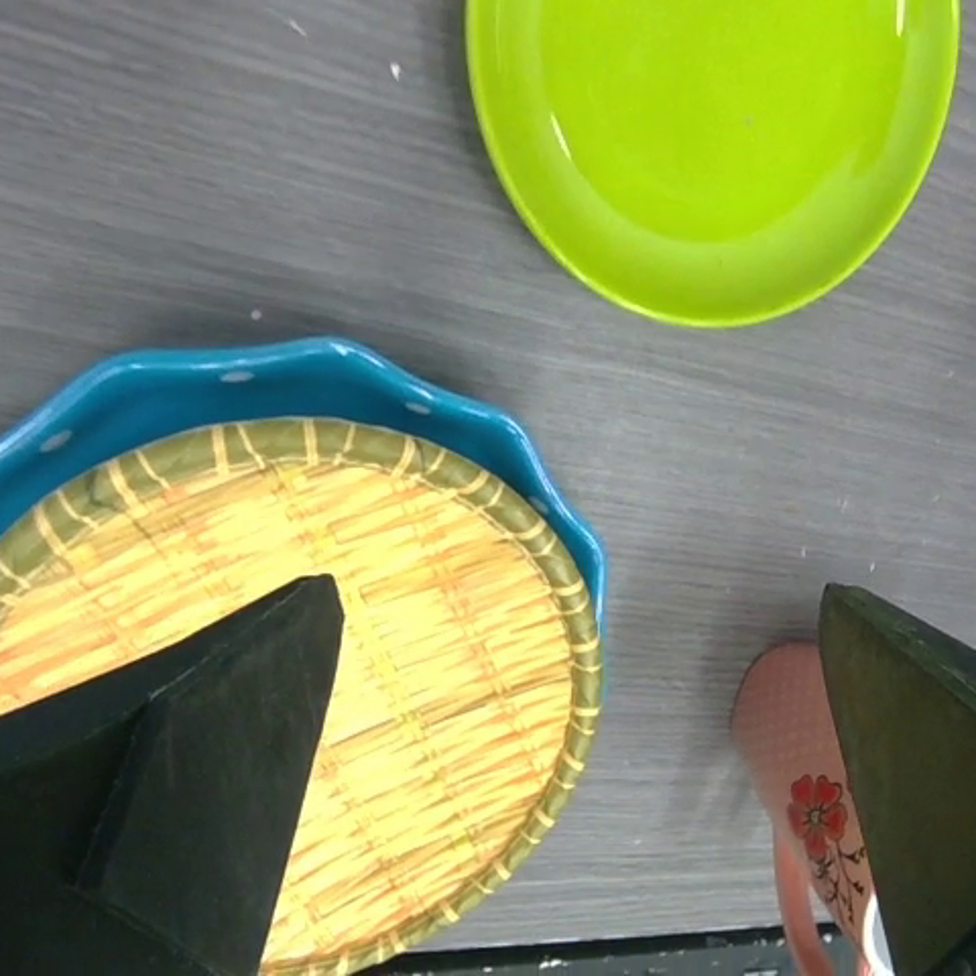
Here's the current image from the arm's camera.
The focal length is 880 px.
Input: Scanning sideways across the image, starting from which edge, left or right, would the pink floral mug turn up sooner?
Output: right
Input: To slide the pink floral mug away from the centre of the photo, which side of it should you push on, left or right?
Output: left
